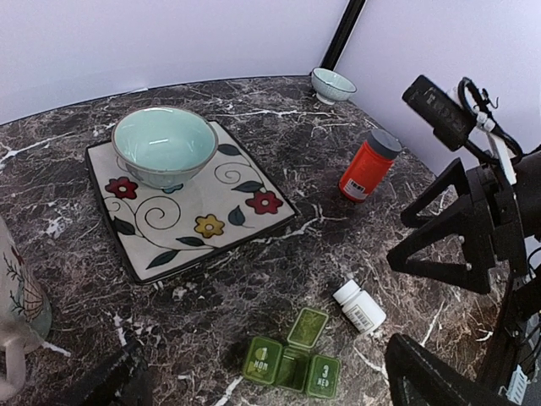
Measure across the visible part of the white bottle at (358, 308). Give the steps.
Real span: about 3.1 cm
Endpoints: (348, 317), (371, 297)
Apparent span = sqrt((371 - 348)^2 + (317 - 297)^2) = 30 px
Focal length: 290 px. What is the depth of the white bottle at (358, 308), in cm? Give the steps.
Distance from the camera = focal length * real span / apparent span = 290 * 3.1 / 30 = 30.0 cm
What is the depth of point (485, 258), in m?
0.141
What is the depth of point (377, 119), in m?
0.754
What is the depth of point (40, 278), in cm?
22.2
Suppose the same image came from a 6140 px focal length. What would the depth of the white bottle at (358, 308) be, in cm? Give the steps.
Distance from the camera = focal length * real span / apparent span = 6140 * 3.1 / 30 = 634.5 cm
